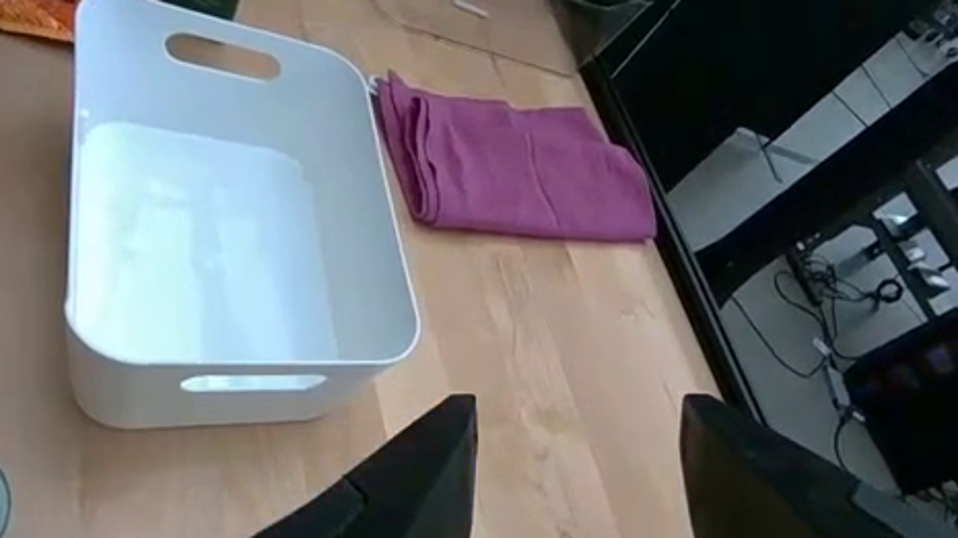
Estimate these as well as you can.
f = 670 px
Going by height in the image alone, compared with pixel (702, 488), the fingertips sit higher.
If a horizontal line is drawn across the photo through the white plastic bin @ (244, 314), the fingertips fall below it.
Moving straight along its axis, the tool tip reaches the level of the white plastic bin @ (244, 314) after 23.1cm.
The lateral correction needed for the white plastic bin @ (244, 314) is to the left.
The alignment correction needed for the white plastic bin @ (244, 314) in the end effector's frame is 15.2cm to the left and 7.2cm down.
